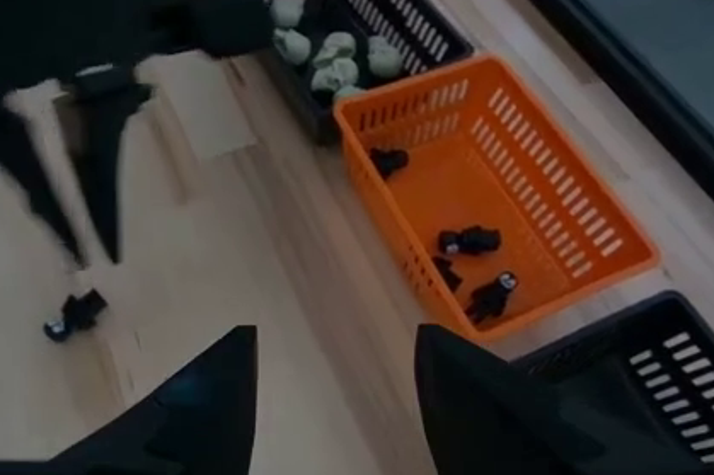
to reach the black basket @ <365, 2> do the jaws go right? Yes.
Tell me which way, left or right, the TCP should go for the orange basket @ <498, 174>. Easy: right.
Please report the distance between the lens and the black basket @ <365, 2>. It's roughly 41 centimeters from the lens.
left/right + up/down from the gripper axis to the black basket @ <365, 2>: Go 5 centimeters to the right and 9 centimeters up.
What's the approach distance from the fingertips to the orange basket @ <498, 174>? It's 25 centimeters.
